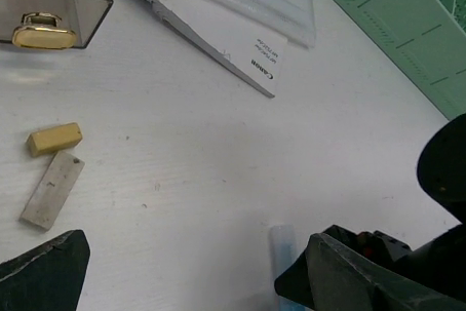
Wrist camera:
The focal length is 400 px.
How far into the scene is the small yellow block, counting from the camera, in cm?
=> 27
Which way should the end effector shift to line up with the small yellow block, left or right?
=> left
